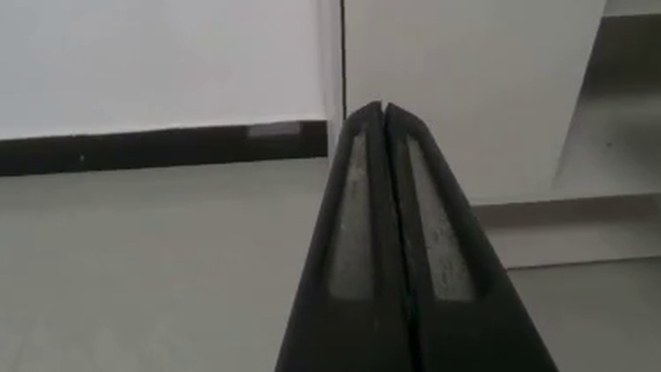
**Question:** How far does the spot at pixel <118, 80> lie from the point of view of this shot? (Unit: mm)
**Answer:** 897mm, roughly.

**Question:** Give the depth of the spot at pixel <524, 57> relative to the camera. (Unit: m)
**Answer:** Around 0.609m.

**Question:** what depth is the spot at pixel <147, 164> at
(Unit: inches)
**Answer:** Its depth is about 39.0in.

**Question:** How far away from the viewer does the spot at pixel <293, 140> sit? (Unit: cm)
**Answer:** 99.0cm.

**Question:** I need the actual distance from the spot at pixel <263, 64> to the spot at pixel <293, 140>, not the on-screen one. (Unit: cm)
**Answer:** roughly 15.1cm

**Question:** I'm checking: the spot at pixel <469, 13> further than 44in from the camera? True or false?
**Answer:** False.

